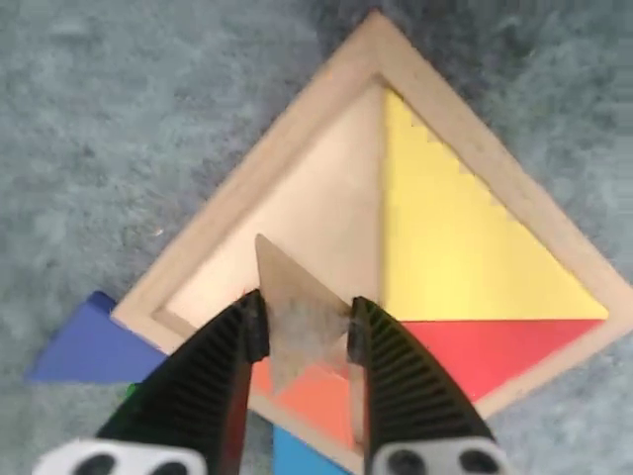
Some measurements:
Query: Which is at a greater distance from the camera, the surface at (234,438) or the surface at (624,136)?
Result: surface at (624,136)
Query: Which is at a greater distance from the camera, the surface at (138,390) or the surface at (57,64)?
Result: surface at (57,64)
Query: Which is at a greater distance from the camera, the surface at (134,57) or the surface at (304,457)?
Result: surface at (304,457)
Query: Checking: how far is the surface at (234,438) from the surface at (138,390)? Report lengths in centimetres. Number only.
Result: 2.1
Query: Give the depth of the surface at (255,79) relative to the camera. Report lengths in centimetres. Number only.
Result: 11.4
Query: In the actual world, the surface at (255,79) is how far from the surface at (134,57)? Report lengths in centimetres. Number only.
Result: 3.0
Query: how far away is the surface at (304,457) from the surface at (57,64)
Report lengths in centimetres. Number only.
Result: 16.1
